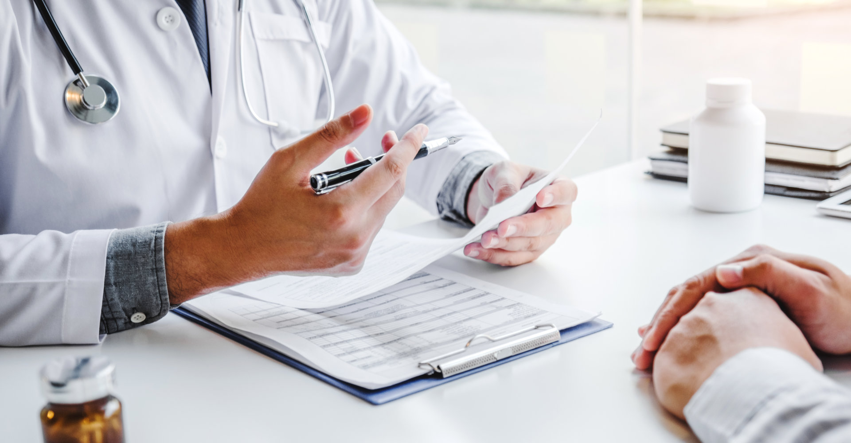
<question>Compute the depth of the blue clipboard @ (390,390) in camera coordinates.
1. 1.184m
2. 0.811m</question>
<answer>2</answer>
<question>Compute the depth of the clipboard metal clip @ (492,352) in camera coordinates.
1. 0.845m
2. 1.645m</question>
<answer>1</answer>
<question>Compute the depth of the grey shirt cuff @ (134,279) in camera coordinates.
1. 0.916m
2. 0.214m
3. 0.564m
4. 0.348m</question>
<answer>1</answer>
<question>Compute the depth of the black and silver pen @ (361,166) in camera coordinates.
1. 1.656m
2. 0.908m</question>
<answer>2</answer>
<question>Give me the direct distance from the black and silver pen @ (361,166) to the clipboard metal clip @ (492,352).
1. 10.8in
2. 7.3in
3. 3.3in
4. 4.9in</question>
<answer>2</answer>
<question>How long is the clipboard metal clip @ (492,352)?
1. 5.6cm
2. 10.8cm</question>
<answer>2</answer>
